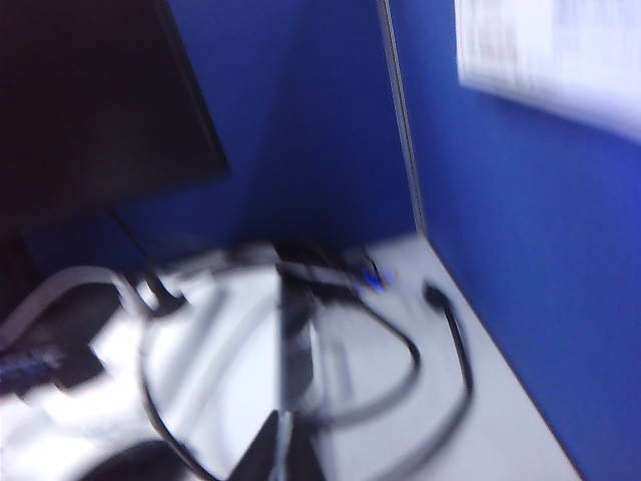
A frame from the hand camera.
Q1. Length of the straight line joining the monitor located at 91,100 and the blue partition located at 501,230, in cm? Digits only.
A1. 35.9

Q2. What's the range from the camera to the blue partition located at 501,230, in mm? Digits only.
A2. 331

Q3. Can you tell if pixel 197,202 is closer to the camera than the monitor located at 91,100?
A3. no

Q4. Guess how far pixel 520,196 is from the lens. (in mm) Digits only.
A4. 284

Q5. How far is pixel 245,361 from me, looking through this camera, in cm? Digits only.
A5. 39.8

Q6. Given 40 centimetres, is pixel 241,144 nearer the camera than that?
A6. no

